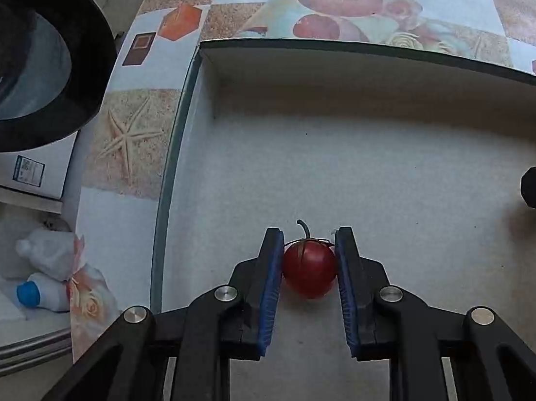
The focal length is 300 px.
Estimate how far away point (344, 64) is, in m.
0.13
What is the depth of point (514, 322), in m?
0.12
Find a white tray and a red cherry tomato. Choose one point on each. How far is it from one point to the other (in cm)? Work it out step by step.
White tray: pixel (413, 149), depth ≈ 13.9 cm
Red cherry tomato: pixel (308, 260), depth ≈ 10.9 cm
Gap across the image ≈ 6.7 cm
Depth gap = 13.9 - 10.9 = 3.0 cm
Straight-line distance = sqrt(gap across the image^2 + depth gap^2) = sqrt(6.7^2 + 3.0^2) = 7.3 cm
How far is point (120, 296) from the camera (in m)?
0.13
